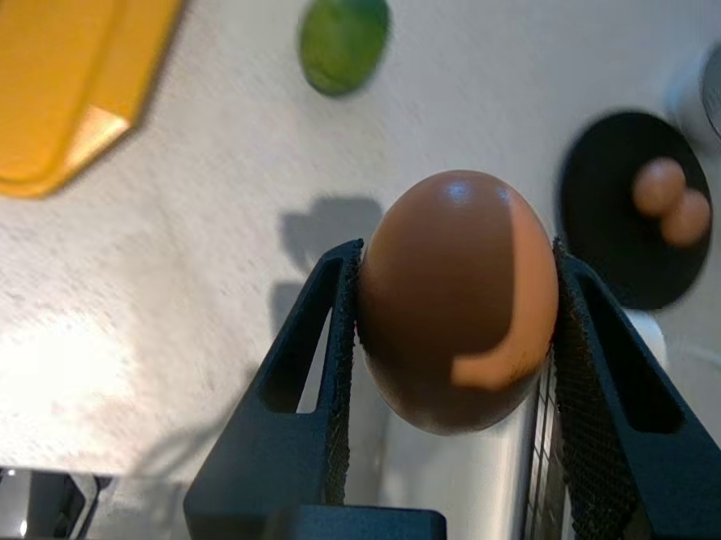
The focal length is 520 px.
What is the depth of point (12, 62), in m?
0.329
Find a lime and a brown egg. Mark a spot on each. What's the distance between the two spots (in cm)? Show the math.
Lime: at (346, 23), depth ≈ 35.7 cm
Brown egg: at (457, 272), depth ≈ 9.4 cm
Offset in the image plane ≈ 18.8 cm
Depth offset = 35.7 − 9.4 = 26.3 cm
Straight-line distance = √(offset in the image plane² + depth offset²) = √(18.8² + 26.3²) = 32.3 cm
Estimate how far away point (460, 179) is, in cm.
10.3
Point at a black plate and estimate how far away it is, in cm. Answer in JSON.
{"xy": [649, 270], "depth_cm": 51.9}
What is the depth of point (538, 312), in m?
0.099
